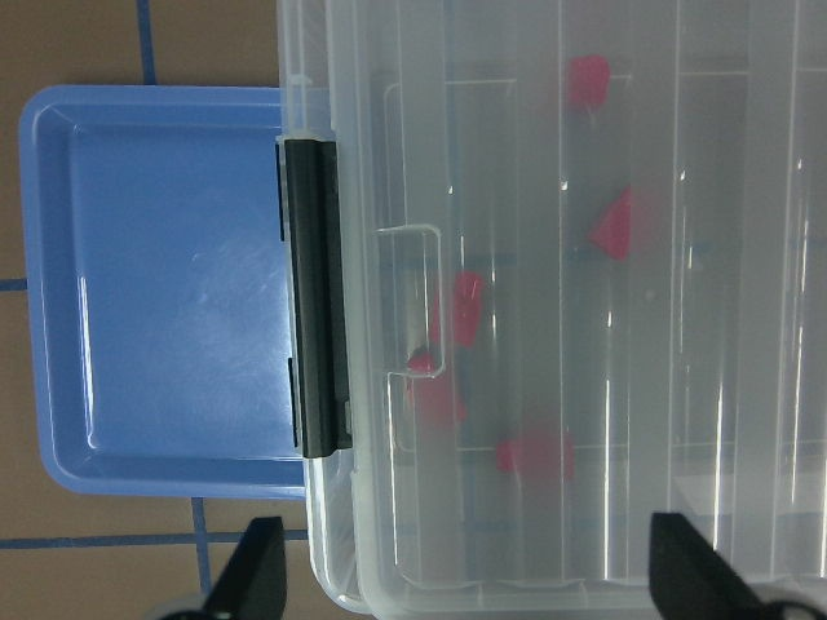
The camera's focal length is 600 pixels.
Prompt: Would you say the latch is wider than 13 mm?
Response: yes

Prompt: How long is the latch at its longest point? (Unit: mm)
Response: 170

